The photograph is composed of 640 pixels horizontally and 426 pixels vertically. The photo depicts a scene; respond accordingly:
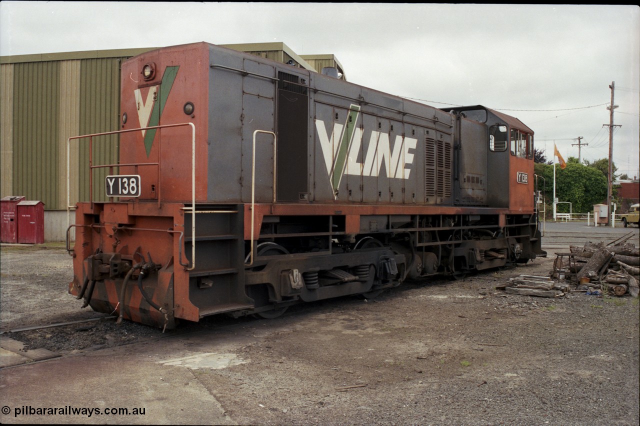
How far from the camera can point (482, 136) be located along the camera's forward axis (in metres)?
11.9

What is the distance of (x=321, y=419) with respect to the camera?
364 cm

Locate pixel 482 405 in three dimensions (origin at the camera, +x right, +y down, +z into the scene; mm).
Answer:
(1252, 1483, 3889)

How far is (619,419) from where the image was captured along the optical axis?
368cm

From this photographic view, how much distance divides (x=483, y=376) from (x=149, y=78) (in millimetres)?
5192

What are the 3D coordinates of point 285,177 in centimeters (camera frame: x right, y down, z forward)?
(-48, -49, 691)

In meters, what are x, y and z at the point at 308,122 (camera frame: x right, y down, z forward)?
(-0.17, -1.30, 7.25)

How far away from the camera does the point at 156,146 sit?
6375mm

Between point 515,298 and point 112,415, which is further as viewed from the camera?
point 515,298

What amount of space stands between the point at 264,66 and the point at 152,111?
5.12 feet

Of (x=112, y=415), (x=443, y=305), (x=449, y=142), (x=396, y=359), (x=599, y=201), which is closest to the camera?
(x=112, y=415)

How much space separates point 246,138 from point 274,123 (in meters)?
0.57

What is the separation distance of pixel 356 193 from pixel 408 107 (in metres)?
2.30

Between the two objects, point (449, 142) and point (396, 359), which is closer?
point (396, 359)

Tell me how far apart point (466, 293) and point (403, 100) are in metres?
3.72

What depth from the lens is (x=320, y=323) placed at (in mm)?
6723

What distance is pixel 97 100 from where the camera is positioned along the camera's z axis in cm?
1812

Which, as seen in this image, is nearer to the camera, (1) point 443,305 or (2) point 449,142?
(1) point 443,305

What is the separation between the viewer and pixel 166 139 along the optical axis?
6289mm

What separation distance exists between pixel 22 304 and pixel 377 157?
19.8 feet

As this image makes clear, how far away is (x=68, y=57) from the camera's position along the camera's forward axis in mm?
18219

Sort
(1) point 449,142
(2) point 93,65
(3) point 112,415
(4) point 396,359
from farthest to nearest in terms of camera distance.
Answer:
(2) point 93,65
(1) point 449,142
(4) point 396,359
(3) point 112,415

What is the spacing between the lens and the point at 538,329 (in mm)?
6359
